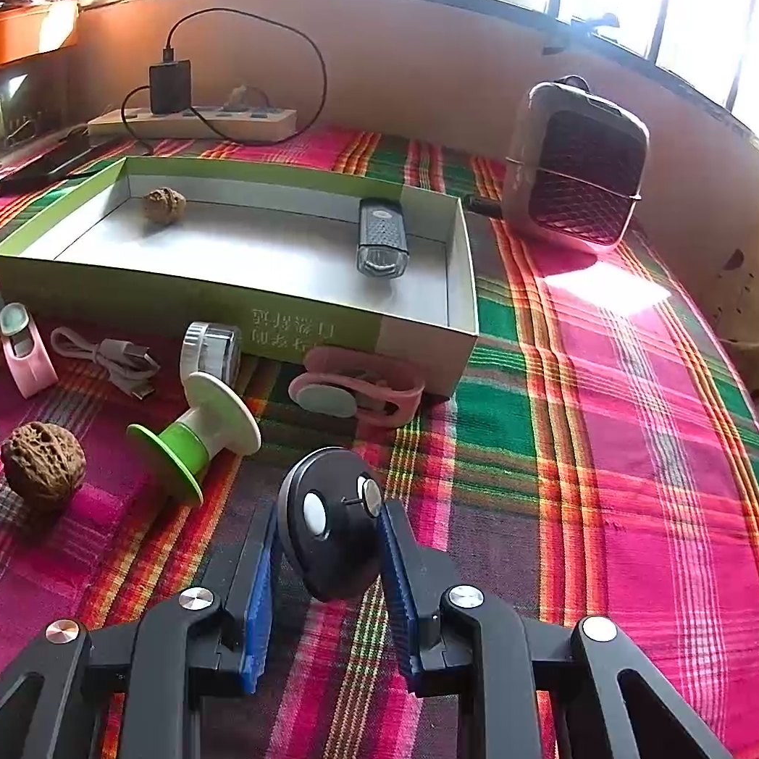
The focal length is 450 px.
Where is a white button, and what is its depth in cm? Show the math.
Position in the image: (313, 505)
Edge pixels: (310, 493), (319, 536)
Size in pixels = sqrt((319 - 310)**2 + (536 - 493)**2) = 44 px
Actual size ~ 1.1 cm
Depth = focal length * actual size / size in pixels = 450 * 1.1 / 44 = 11.3 cm
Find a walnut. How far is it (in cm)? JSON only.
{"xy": [43, 459], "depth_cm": 11.8}
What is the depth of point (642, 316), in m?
0.264
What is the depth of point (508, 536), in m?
0.143
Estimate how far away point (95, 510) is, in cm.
13.4
